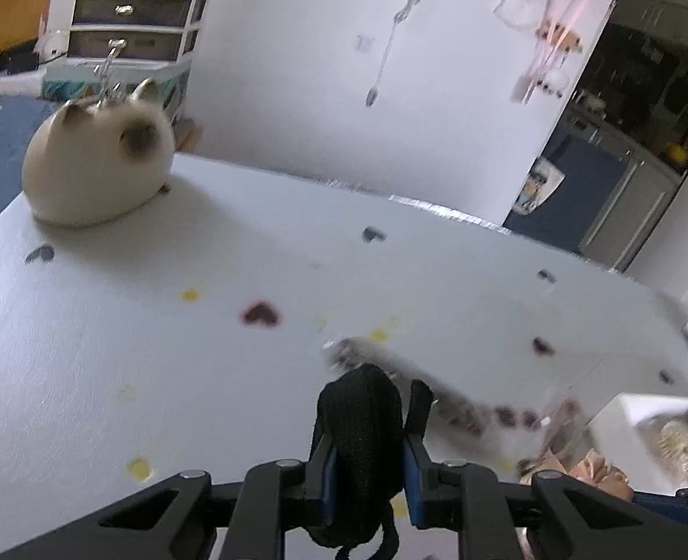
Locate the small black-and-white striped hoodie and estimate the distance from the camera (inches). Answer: Not in the image.
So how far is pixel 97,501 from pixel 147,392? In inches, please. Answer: 3.3
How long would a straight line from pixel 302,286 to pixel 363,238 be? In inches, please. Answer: 4.8
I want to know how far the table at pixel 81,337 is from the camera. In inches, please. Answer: 10.9
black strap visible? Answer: Yes.
